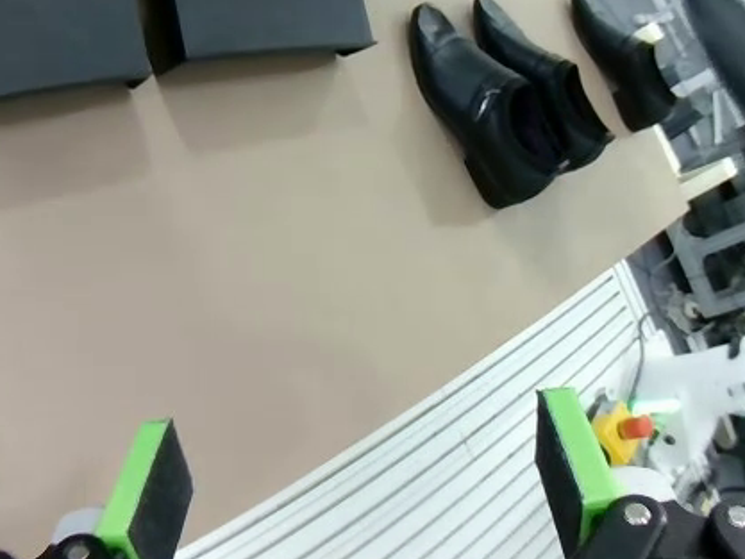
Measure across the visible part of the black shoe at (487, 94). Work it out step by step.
True span ≈ 10.5 cm
Endpoints: (442, 121), (519, 76)
Span in the image = √((519 - 442)² + (121 - 76)²) = 89 px
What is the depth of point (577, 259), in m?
0.821
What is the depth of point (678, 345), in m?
2.463
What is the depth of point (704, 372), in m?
0.905
